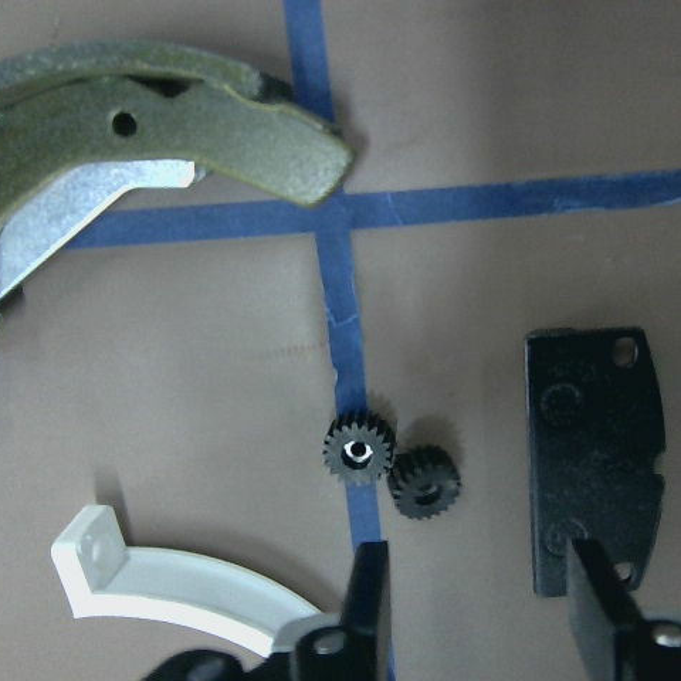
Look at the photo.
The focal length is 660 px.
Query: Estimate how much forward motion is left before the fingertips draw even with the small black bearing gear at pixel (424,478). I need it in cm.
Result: Estimated 4.3 cm.
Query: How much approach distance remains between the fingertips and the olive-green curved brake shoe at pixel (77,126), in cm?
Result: 1.7 cm or so.
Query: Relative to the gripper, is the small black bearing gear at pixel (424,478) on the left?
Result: yes
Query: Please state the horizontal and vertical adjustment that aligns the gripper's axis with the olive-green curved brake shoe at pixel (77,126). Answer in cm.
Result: Go 10.1 cm left and 11.1 cm up.
